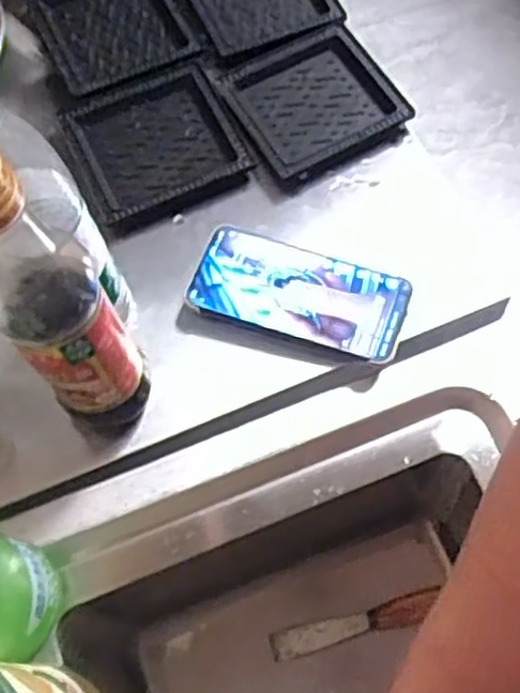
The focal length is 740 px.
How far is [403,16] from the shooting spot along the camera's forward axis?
217.0cm

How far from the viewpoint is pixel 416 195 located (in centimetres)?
183.5

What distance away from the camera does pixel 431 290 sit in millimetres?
1686

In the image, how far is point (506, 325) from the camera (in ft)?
5.45

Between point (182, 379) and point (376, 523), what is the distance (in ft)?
0.88

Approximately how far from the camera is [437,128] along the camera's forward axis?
1946 millimetres

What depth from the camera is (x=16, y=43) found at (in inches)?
29.83

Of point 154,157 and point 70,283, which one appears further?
point 154,157

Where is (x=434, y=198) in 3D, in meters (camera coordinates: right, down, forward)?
(0.430, -0.360, 1.819)

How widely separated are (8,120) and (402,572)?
0.53 metres

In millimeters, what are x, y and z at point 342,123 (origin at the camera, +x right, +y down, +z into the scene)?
(77, -199, 685)

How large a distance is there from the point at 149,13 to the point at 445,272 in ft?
3.58

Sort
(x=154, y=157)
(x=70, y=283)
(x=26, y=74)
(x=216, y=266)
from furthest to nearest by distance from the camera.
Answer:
(x=26, y=74)
(x=154, y=157)
(x=216, y=266)
(x=70, y=283)

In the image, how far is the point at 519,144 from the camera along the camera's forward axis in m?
1.88

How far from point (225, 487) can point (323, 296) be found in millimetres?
167

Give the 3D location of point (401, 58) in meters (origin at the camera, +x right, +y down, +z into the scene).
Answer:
(0.401, -0.798, 2.118)

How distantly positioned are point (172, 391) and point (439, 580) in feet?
1.08

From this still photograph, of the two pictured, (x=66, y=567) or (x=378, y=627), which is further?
(x=378, y=627)

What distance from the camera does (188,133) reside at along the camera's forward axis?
0.69 meters

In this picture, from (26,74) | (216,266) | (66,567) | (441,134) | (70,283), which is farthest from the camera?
(441,134)

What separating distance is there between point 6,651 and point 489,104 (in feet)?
6.18

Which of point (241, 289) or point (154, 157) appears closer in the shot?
point (241, 289)

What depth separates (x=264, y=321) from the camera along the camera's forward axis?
0.59 metres
